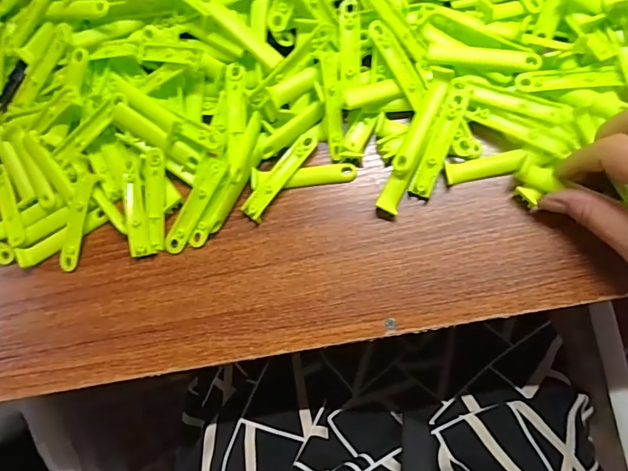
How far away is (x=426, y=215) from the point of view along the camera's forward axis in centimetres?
32.5

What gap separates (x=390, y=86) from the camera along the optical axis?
0.327m

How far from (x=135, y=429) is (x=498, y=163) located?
25.02 inches

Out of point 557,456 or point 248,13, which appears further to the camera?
point 557,456

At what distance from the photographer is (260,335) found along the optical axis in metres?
0.324

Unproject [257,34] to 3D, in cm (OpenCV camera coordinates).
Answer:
(-4.1, -14.7, 33.4)

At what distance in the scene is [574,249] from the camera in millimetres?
307

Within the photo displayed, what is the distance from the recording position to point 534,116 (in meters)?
0.313

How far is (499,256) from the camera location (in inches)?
12.28

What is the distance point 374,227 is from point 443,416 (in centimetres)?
21.5

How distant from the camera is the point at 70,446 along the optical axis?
1.855ft

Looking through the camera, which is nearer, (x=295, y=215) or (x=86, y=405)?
(x=295, y=215)

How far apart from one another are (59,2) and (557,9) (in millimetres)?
372

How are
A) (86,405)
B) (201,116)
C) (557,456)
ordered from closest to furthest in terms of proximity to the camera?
(201,116) < (557,456) < (86,405)

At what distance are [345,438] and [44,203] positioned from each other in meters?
0.325

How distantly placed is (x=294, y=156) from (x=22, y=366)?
0.843 ft

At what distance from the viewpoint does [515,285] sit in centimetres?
30.7

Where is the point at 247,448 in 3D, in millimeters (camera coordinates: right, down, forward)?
(-60, 193, 413)

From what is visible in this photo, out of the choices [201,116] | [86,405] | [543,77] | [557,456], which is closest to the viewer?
[543,77]

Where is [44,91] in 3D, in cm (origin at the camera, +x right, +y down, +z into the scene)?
(-21.8, -11.7, 37.1)

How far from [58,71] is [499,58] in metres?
0.336

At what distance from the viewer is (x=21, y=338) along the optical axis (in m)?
0.349

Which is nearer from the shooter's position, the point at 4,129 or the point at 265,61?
the point at 265,61
